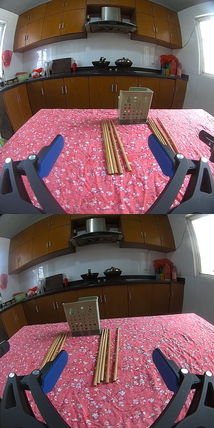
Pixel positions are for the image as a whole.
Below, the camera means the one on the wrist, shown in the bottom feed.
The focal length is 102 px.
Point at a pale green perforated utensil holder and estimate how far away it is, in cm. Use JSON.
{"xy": [83, 319], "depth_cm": 37.7}
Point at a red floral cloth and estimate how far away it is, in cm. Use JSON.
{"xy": [168, 342], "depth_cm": 31.3}
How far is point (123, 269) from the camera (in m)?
1.843
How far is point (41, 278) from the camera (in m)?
1.676
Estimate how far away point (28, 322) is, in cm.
149.5
